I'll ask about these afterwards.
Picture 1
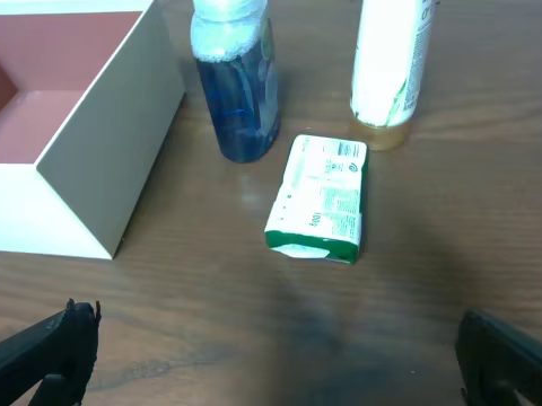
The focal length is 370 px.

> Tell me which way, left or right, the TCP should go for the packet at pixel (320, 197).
Right.
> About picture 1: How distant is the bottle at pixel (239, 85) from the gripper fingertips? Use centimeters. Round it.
Approx. 18 centimeters.
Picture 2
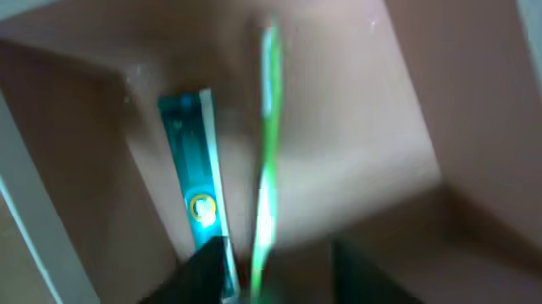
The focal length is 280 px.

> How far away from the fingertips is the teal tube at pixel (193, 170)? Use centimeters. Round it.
Approx. 8 centimeters.
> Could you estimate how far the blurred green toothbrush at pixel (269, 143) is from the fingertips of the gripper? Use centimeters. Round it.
Approx. 9 centimeters.
